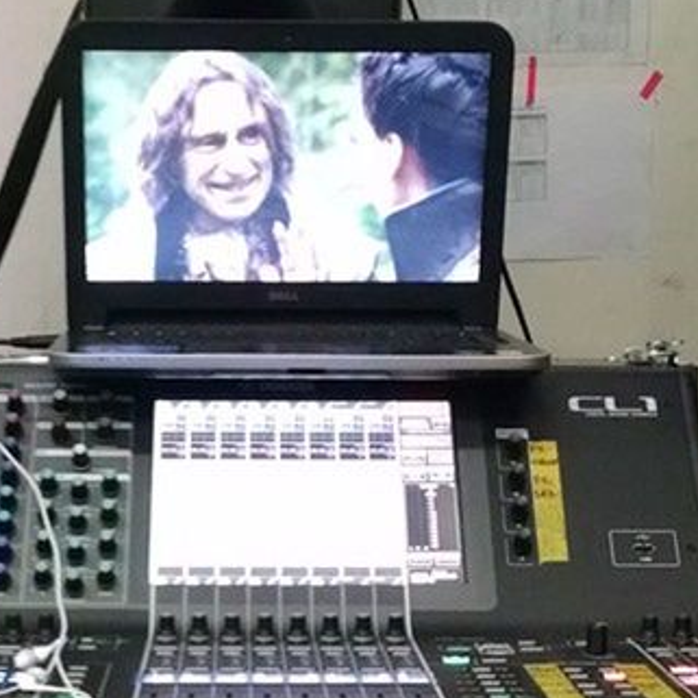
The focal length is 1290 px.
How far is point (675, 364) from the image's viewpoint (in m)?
1.03

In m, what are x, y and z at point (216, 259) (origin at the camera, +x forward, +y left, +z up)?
(1.02, 0.11, 0.07)

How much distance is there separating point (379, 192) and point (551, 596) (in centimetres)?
34

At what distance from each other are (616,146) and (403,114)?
628mm

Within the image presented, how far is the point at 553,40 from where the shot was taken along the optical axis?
1.58 metres

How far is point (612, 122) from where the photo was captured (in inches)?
62.3

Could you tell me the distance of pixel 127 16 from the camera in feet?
3.83

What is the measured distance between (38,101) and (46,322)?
13.9 inches

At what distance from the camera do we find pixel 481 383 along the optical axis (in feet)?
3.27

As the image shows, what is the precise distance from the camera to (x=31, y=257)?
1.58m

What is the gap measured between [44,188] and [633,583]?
94cm

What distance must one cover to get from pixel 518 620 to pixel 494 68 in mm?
421

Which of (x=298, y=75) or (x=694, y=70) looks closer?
(x=298, y=75)

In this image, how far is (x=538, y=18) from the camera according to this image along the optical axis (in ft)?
5.18

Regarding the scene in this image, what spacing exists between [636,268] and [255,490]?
803mm

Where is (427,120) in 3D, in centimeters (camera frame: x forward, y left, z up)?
(103, -6, 18)

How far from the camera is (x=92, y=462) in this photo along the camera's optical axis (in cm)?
93

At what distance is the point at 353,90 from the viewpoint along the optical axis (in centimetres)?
102

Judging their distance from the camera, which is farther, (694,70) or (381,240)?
(694,70)

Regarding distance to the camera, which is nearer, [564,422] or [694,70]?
[564,422]

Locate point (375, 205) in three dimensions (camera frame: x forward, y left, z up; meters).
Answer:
(1.04, -0.02, 0.11)
